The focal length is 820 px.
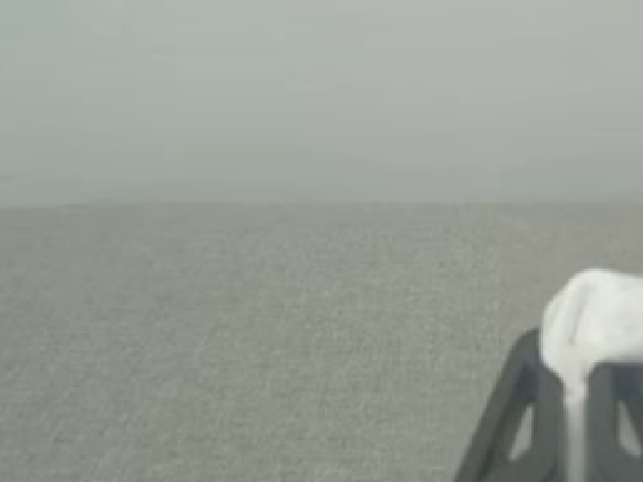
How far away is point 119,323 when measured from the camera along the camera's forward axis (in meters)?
0.36

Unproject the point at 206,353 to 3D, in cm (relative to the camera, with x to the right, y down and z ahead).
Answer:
(-4.1, 4.3, 33.5)

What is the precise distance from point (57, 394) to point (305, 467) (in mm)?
103

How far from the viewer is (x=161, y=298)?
0.38 meters

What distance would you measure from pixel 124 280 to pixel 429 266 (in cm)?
12.9

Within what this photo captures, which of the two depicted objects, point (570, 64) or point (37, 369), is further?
point (570, 64)

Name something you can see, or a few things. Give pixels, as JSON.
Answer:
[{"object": "cloth", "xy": [575, 360]}]

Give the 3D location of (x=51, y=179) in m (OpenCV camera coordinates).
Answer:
(-0.181, -0.042, 0.669)

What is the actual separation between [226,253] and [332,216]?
55 millimetres

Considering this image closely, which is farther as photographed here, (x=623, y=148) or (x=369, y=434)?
(x=623, y=148)

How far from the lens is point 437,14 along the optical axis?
53.9 centimetres

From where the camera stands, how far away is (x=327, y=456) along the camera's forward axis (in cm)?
27.6

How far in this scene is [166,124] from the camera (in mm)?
624

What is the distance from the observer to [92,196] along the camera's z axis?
66.6 centimetres

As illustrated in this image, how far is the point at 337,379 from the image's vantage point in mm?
308

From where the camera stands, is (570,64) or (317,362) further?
(570,64)

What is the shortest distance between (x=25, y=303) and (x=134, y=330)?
56 mm

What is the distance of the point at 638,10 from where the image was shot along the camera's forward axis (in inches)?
19.83
